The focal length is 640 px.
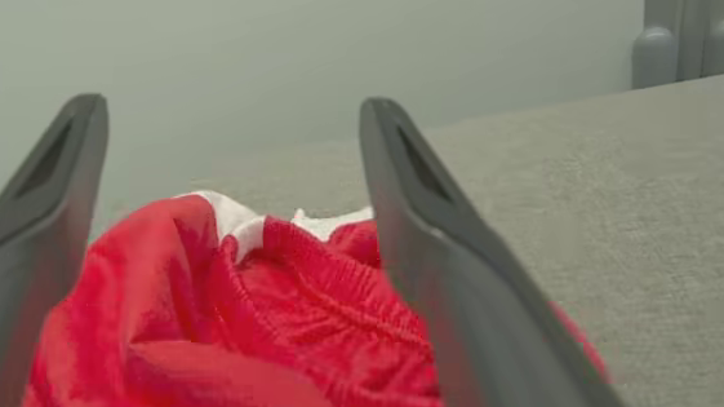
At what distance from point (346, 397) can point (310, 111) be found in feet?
1.961

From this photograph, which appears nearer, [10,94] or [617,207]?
[617,207]

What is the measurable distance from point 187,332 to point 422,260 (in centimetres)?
11.0

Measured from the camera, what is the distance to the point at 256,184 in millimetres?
409

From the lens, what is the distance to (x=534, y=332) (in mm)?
72

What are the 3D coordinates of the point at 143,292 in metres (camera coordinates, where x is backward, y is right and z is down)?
(-0.166, -0.057, 0.024)

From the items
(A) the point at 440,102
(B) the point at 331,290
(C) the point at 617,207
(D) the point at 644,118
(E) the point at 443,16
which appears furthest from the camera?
(A) the point at 440,102

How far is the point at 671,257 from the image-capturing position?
313 mm

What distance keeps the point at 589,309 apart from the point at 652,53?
0.510 m

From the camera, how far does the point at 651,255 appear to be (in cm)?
31.6

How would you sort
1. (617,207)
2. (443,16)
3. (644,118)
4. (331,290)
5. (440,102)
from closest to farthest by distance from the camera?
(331,290) < (617,207) < (644,118) < (443,16) < (440,102)

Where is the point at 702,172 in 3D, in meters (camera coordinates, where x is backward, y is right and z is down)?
(-0.353, 0.163, -0.018)

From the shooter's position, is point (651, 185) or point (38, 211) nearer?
point (38, 211)

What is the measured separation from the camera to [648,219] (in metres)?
0.333

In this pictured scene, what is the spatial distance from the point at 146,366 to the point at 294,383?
0.036 meters

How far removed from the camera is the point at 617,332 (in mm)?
288

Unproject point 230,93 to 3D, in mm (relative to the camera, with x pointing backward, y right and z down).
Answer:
(-729, -151, -127)

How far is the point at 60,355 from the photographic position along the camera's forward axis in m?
0.169

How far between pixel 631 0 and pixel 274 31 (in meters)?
0.363

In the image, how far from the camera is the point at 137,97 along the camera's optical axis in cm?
72.3

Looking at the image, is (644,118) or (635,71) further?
(635,71)

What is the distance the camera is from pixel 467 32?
2.285 feet

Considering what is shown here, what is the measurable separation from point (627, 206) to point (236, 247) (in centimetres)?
20.7
